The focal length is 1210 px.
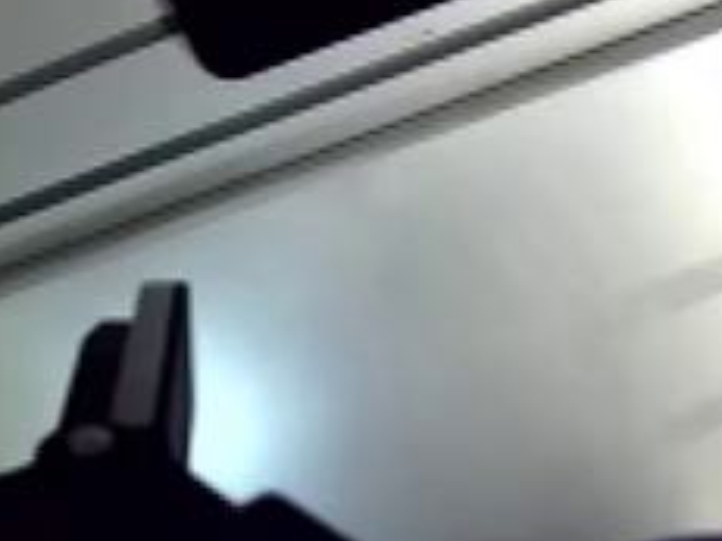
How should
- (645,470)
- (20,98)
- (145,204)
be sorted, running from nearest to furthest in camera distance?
(20,98) < (145,204) < (645,470)

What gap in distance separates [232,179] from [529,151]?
0.408 ft

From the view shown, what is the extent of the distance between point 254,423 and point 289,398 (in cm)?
2.1

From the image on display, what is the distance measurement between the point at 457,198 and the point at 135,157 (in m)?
0.136

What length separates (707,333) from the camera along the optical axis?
0.553m

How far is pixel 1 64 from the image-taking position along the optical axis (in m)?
0.461

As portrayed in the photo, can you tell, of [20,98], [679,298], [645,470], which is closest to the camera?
[20,98]

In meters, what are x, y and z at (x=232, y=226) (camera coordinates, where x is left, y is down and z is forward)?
(0.053, -0.018, 0.500)

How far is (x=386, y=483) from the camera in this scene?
0.577 metres

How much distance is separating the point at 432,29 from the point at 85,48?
139 millimetres

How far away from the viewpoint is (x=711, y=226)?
524 mm

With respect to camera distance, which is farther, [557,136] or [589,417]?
[589,417]

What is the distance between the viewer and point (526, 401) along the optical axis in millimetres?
561

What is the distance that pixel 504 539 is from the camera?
60.4 cm

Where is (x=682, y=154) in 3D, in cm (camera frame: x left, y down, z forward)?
(-14.0, -4.8, 50.5)

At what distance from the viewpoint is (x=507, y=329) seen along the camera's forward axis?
541 millimetres

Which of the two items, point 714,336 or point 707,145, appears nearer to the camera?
point 707,145

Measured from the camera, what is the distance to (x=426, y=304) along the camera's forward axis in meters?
0.528

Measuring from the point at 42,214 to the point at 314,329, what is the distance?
0.421 ft

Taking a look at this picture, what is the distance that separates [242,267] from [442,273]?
0.086m

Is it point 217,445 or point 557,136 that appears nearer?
point 557,136

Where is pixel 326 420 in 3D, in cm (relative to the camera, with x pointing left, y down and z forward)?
(1.6, 6.9, 55.3)

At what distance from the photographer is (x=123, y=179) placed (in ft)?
1.624
